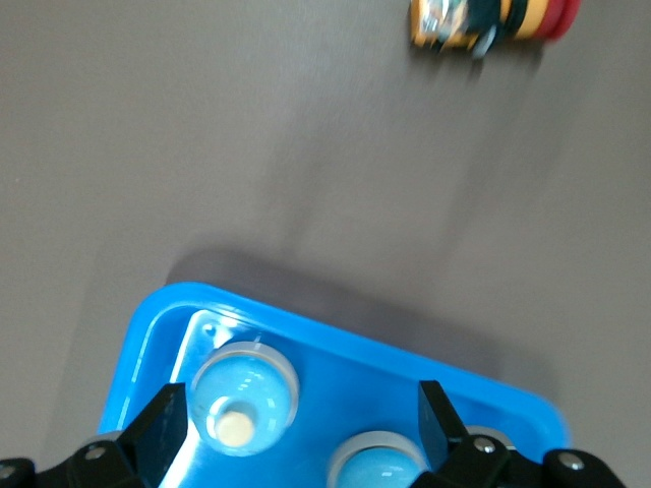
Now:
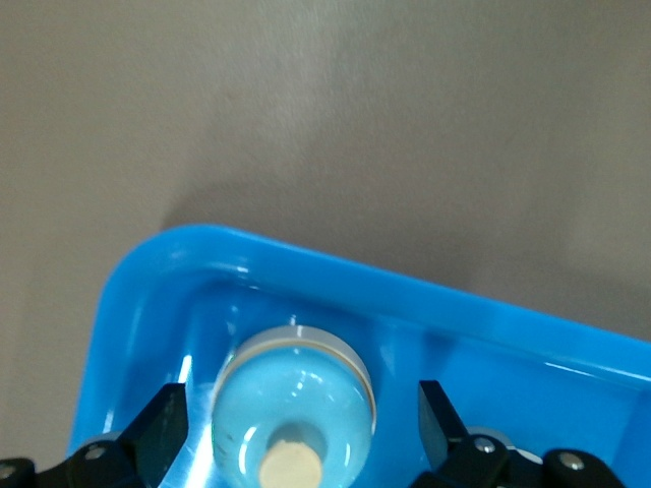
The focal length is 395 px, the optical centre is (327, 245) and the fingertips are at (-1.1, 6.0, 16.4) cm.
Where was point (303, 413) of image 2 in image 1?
[246, 397]
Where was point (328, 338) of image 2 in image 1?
[272, 352]
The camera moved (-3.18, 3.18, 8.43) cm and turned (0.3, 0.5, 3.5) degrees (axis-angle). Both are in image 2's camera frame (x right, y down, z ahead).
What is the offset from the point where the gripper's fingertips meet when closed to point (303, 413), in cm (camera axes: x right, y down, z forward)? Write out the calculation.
Same point in image 1: (246, 397)
Lens distortion: small
Corrected for the turn = (246, 397) rotated by (-0.3, -0.5, -3.5) degrees = (252, 404)
Parallax in x = 252 - 303 = -51 px
Pixels from centre = 252 - 327 = -75 px
Depth = (focal length × move right - pixels from centre × move ahead) / parallax = (395 × (-3.18) - (-75) × 8.43) / (-51) = (-1256.1 - (-632.25)) / (-51) = -623.85 / (-51) = 12.2 cm
Right of the camera = (x - centre x) × depth / focal length = (303 - 327) × 12.2 / 395 = -0.7 cm
Down from the camera = (y - centre y) × depth / focal length = (413 - 245) × 12.2 / 395 = 5.2 cm
Offset = (right, down, depth) - fingertips = (-0.7, 5.2, 12.2) - (-1.1, 6.0, 16.4) = (0.4, -0.8, -4.2) cm
Would the fingertips close on that exact spot? maybe
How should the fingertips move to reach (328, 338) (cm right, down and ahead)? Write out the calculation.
Same point in image 1: (272, 352)
Lens distortion: small
Corrected for the turn = (272, 352) rotated by (-0.3, -0.5, -3.5) degrees = (275, 358)
Parallax in x = 275 - 328 = -53 px
Pixels from centre = 275 - 327 = -52 px
Depth = (focal length × move right - pixels from centre × move ahead) / parallax = (395 × (-3.18) - (-52) × 8.43) / (-53) = (-1256.1 - (-438.36)) / (-53) = -817.74 / (-53) = 15.4 cm
Right of the camera = (x - centre x) × depth / focal length = (328 - 327) × 15.4 / 395 = 0.0 cm
Down from the camera = (y - centre y) × depth / focal length = (338 - 245) × 15.4 / 395 = 3.6 cm
Offset = (right, down, depth) - fingertips = (0.0, 3.6, 15.4) - (-1.1, 6.0, 16.4) = (1.1, -2.4, -1.0) cm
Would the fingertips close on that exact spot? no
